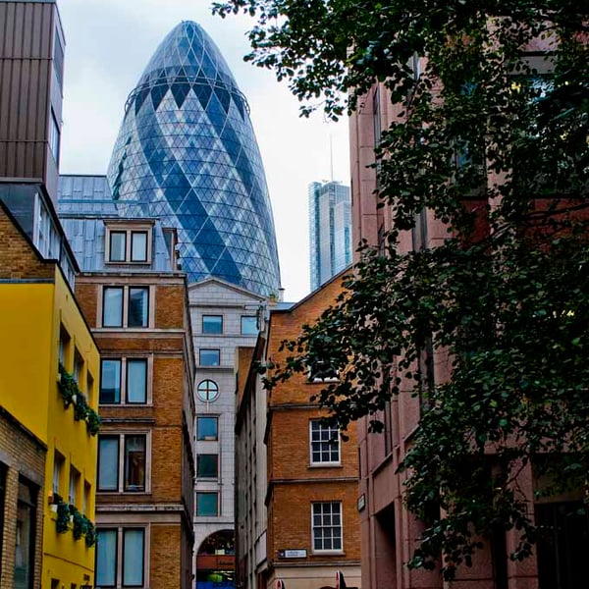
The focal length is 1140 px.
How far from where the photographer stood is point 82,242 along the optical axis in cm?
5197

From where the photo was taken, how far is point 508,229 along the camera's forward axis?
16125 millimetres

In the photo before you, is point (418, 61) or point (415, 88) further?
point (418, 61)

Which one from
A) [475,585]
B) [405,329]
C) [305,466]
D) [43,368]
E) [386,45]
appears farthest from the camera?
[305,466]

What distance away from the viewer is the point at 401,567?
86.4ft

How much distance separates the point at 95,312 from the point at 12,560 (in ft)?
91.1

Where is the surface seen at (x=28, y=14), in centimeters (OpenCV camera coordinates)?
(-827, -872, 3547)

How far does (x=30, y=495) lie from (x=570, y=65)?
14.8 meters

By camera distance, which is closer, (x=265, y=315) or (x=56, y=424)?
(x=56, y=424)

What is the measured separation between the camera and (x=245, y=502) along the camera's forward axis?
7650 centimetres

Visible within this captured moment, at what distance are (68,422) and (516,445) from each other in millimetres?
12961

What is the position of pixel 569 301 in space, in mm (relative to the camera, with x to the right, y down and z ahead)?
(3264, 87, 13508)

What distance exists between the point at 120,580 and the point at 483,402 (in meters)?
35.4

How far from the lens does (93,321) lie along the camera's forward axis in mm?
49312

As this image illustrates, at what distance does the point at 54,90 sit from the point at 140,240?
17.0 m

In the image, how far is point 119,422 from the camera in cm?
4819

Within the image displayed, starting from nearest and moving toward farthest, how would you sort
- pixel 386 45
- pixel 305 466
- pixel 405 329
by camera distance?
pixel 386 45 < pixel 405 329 < pixel 305 466

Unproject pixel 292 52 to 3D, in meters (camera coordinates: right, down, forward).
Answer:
(-0.04, -3.71, 17.45)

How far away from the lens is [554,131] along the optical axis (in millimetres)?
13039

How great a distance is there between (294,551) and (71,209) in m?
24.9

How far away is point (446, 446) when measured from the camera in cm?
1447

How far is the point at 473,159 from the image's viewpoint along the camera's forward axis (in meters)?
16.7

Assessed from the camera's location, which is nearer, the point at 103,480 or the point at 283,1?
the point at 283,1
